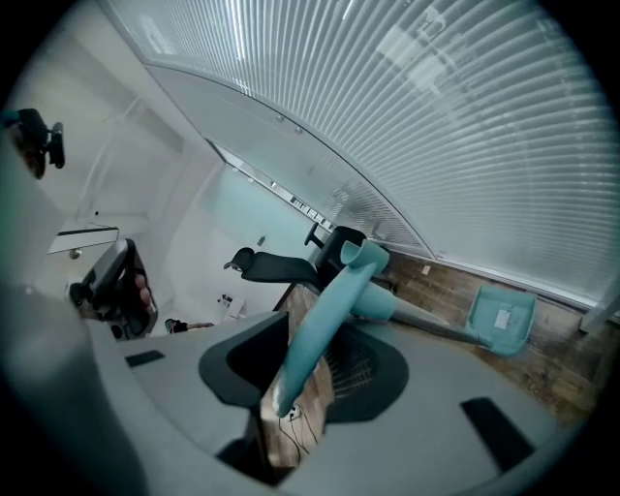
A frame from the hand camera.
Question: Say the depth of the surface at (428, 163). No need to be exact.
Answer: It's 0.3 m away.

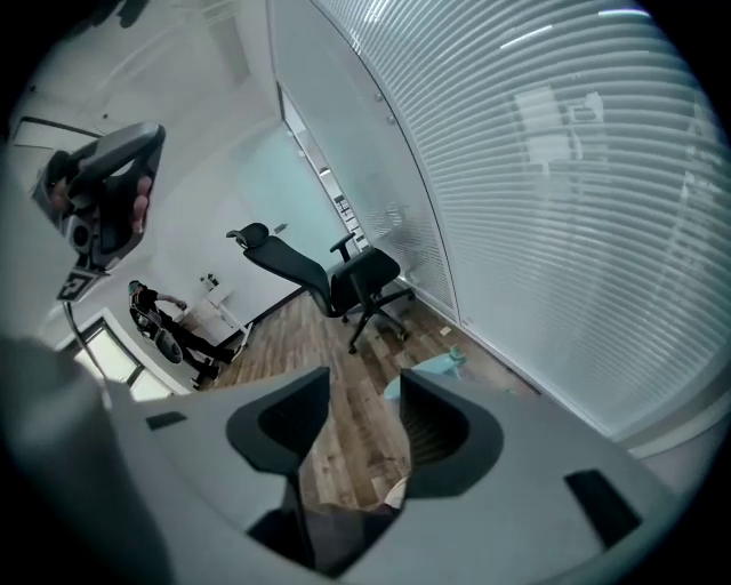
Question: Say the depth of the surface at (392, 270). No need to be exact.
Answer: It's 1.0 m away.

